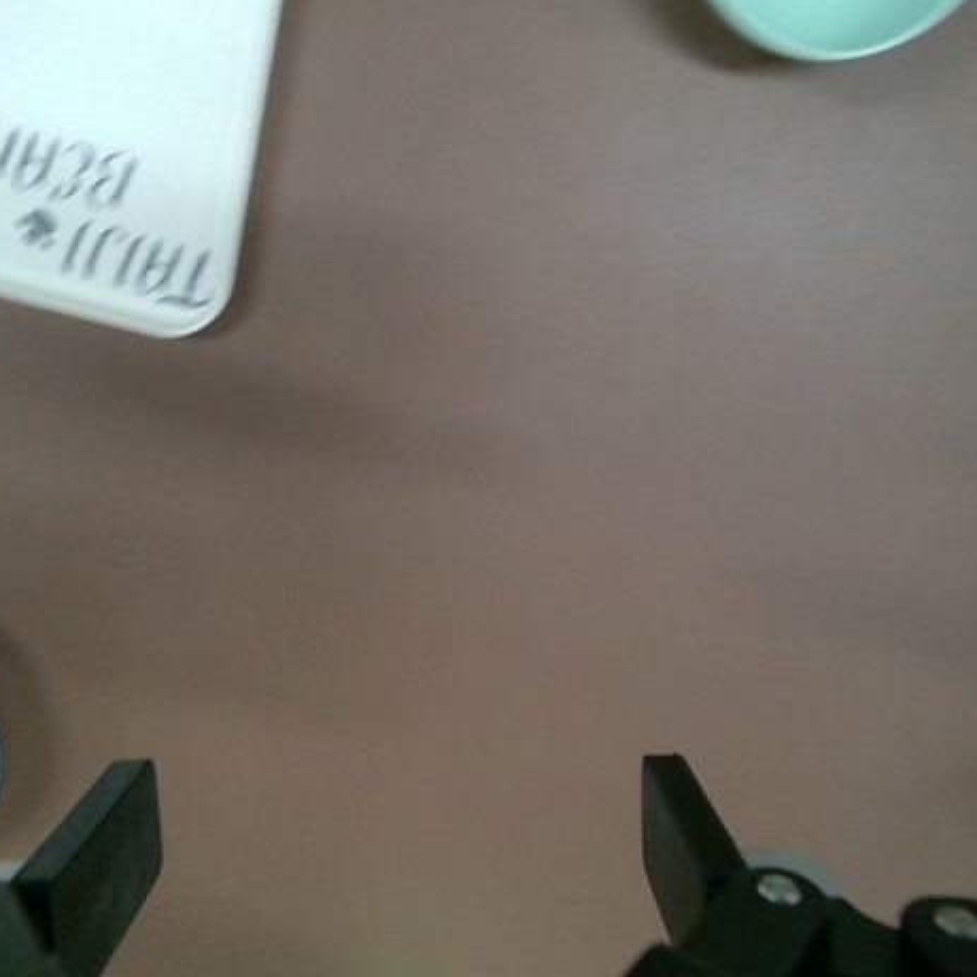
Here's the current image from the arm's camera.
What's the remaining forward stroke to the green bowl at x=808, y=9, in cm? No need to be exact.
24 cm
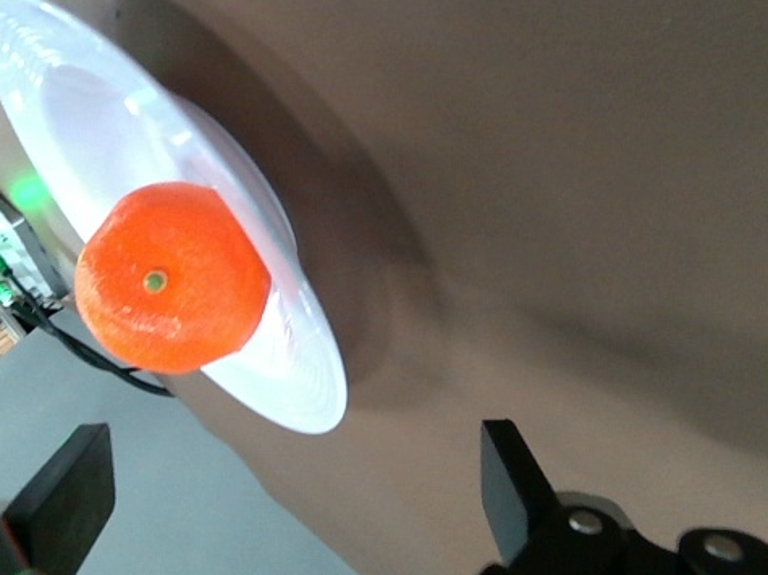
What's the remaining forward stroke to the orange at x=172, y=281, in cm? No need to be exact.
6 cm
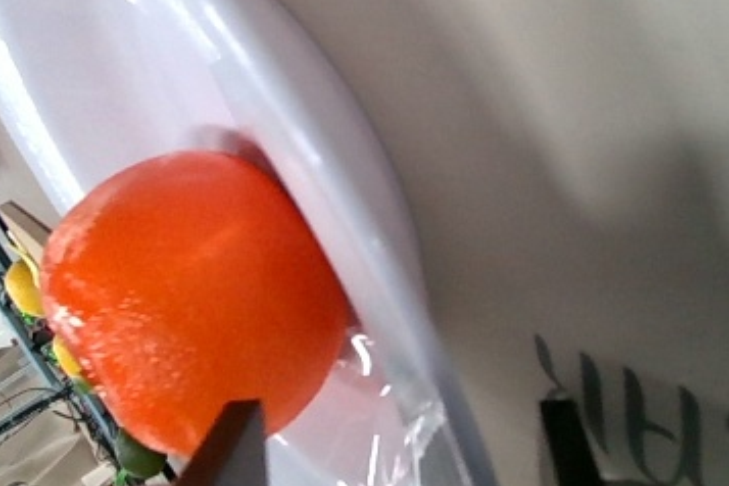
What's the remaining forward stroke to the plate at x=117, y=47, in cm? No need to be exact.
7 cm
